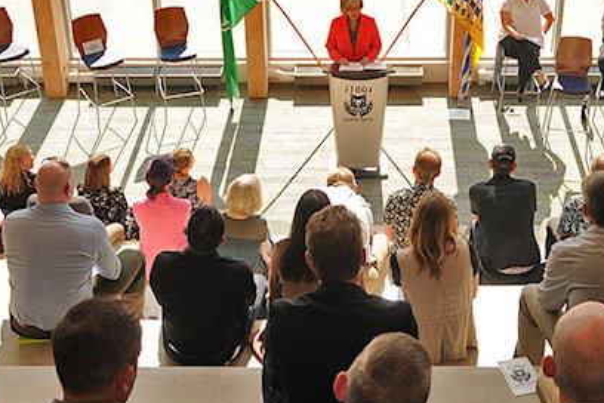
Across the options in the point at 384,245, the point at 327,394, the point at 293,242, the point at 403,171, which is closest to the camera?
the point at 327,394

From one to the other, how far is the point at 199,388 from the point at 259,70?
5595 millimetres

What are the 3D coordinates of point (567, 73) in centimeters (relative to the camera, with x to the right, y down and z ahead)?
(238, -114, 902)

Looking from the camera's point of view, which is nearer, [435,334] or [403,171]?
[435,334]

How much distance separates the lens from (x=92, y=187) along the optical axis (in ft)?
20.6

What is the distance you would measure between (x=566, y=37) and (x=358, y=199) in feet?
14.4

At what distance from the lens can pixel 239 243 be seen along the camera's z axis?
7.91 meters

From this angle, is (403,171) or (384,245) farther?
(403,171)

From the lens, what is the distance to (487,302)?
5894mm

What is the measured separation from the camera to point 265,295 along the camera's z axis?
559 cm

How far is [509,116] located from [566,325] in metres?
6.97

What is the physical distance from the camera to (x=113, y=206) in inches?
250

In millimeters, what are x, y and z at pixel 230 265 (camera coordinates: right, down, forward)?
(-323, 288, 4750)

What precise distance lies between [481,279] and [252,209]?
1646 mm

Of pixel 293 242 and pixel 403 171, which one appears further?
pixel 403 171

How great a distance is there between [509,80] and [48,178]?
5.94 m

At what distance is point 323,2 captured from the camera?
9995mm

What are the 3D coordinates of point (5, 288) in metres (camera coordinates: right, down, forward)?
(-1.73, 0.50, 6.21)

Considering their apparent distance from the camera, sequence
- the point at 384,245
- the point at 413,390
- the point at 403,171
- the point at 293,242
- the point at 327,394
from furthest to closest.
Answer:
1. the point at 403,171
2. the point at 384,245
3. the point at 293,242
4. the point at 327,394
5. the point at 413,390

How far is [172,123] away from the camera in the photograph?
954 cm

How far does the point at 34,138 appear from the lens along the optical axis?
9.33 metres

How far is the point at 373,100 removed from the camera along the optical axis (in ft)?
26.2

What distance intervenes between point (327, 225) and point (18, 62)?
7340 mm
